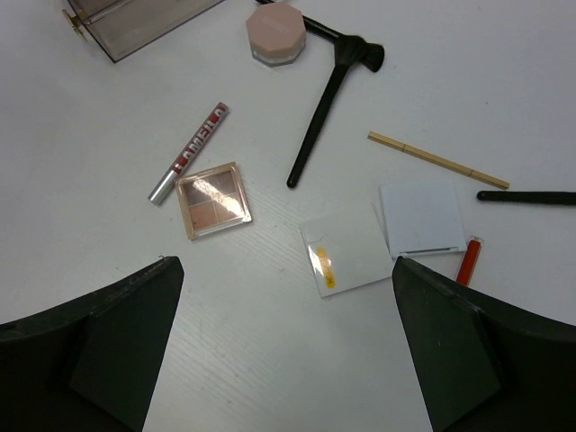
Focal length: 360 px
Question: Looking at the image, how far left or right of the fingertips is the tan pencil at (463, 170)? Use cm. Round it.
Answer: 18 centimetres right.

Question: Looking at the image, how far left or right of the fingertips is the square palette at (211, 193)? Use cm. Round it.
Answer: 8 centimetres left.

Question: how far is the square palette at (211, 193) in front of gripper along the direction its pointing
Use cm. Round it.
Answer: Around 18 centimetres.

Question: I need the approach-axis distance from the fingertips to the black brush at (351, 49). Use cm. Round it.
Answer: Around 31 centimetres.

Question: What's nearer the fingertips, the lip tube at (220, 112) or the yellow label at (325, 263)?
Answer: The yellow label.

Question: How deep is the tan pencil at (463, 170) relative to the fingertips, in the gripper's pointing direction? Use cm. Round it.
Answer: Around 19 centimetres.

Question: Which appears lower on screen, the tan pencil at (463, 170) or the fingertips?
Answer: The fingertips.

